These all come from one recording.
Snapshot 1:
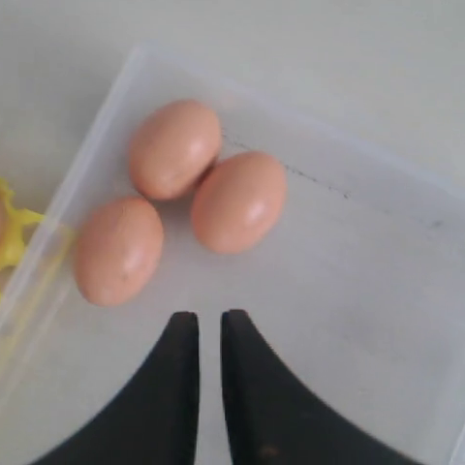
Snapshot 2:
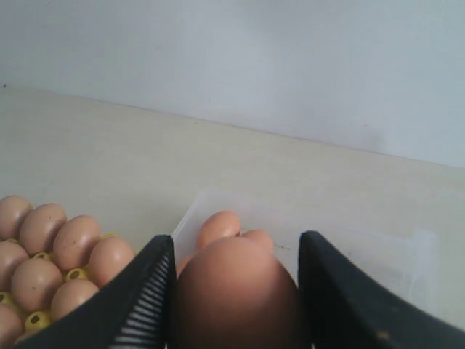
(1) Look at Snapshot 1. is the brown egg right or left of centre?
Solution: left
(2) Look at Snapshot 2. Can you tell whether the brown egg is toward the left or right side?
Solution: left
